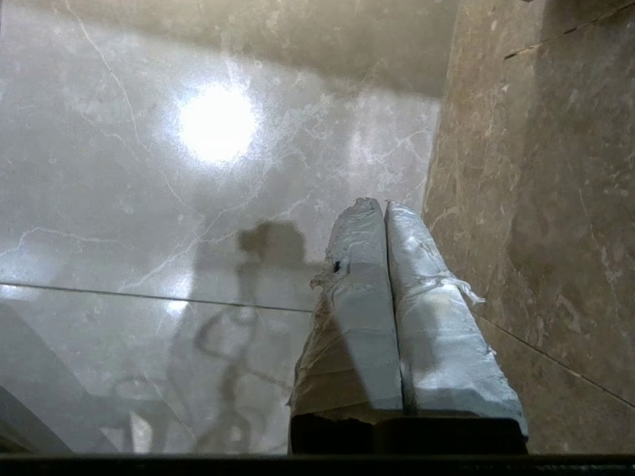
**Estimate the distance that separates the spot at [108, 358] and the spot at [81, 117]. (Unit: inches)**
about 12.2in

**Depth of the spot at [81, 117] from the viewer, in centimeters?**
about 54.1cm

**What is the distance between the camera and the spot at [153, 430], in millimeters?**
about 602mm

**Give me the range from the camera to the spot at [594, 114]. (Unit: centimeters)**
about 34.2cm

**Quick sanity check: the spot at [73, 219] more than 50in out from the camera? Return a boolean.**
false

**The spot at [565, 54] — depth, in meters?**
about 0.382m

